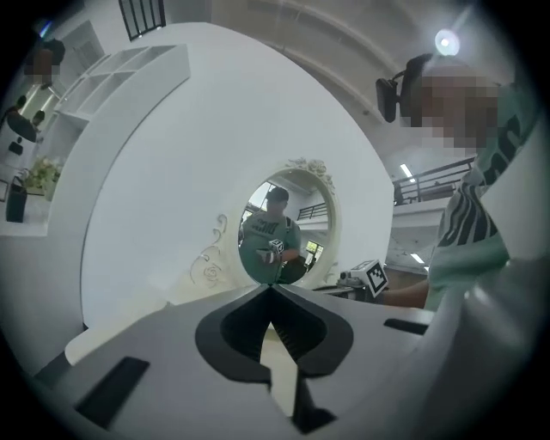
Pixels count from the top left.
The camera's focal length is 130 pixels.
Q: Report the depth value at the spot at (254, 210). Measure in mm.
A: 514 mm.
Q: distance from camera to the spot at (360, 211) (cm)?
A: 68.9 cm.
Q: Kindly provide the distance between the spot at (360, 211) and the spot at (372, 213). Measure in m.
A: 0.136 m.
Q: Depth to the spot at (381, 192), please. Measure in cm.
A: 79.3 cm.
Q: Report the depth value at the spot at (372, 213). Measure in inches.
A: 28.7 in.
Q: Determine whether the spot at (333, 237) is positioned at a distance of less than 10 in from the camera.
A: No.
